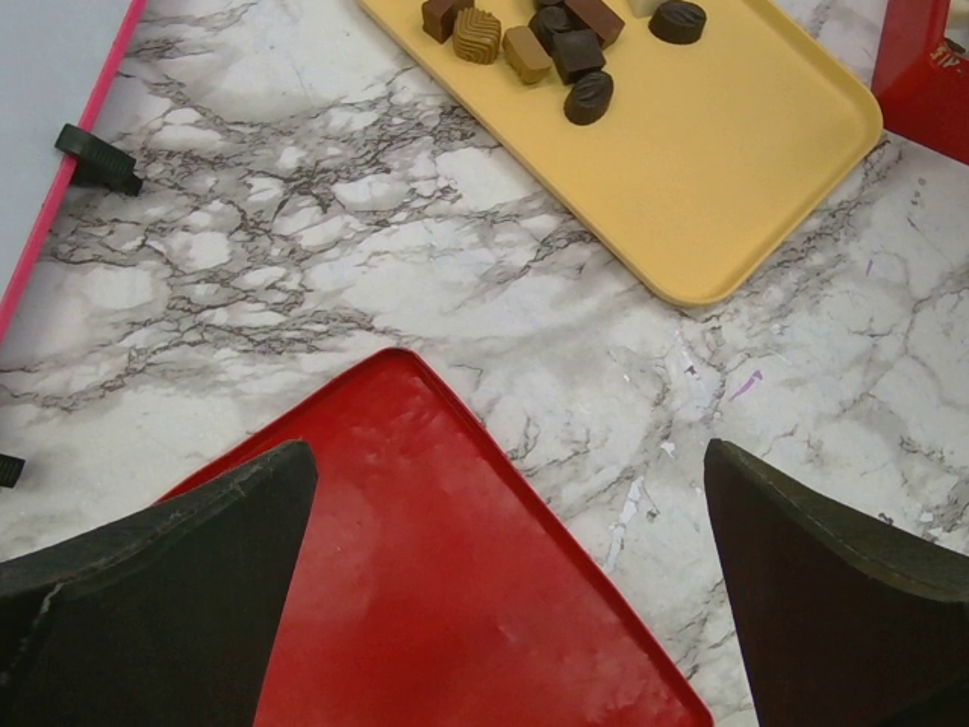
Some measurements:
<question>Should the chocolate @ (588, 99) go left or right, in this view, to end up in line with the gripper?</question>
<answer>left</answer>
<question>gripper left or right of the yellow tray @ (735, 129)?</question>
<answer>left</answer>
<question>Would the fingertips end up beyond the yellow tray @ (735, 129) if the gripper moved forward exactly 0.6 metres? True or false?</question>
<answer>true</answer>
